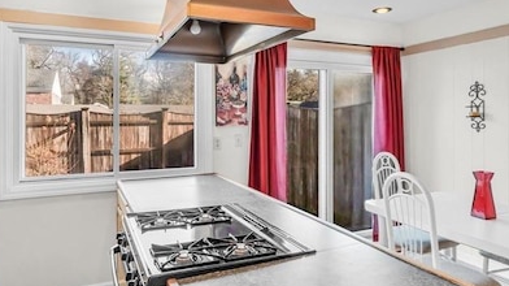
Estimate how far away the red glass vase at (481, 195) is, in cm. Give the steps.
Edge pixels: (483, 170), (483, 219)
Real span ~ 30.4 cm
Span in the image = 219 - 170 = 49 px
Focal length ~ 370 px
Depth = focal length * real span / span in the image = 370 * 30.4 / 49 = 229.6 cm
